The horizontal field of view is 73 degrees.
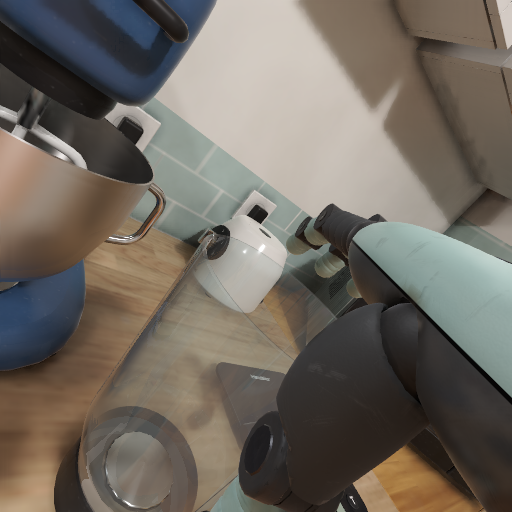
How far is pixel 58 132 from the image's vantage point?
1.164ft

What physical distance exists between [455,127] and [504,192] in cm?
30.3

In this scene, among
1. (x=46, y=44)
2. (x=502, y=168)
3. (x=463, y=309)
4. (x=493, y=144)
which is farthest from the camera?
(x=502, y=168)

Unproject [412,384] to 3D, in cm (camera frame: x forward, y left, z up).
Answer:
(6.9, -3.1, -2.6)

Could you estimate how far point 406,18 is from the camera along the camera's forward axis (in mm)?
676

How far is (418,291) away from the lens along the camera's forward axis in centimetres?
7.4

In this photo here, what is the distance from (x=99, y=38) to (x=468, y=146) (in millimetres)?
1042

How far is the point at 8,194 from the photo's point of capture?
0.643ft

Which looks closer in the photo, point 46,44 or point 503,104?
point 46,44

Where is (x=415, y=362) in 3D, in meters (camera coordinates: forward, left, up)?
(0.068, -0.032, -0.021)

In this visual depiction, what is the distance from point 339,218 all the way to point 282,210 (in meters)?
0.712

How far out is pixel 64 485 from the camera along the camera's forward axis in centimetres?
23.3

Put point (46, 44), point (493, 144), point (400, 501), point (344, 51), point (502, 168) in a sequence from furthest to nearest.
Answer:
point (502, 168) → point (493, 144) → point (344, 51) → point (400, 501) → point (46, 44)

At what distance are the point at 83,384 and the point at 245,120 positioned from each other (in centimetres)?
54.4

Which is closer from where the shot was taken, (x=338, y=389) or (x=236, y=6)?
(x=338, y=389)

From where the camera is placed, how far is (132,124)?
0.559m

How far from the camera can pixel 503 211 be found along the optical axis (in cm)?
113.8

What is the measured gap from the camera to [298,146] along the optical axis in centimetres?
76.3

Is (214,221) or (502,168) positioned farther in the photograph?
(502,168)

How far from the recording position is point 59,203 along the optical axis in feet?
0.703

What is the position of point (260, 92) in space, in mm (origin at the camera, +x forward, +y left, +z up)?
(655, -9, 313)

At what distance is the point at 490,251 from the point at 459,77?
0.642m

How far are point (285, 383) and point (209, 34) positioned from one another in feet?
2.052
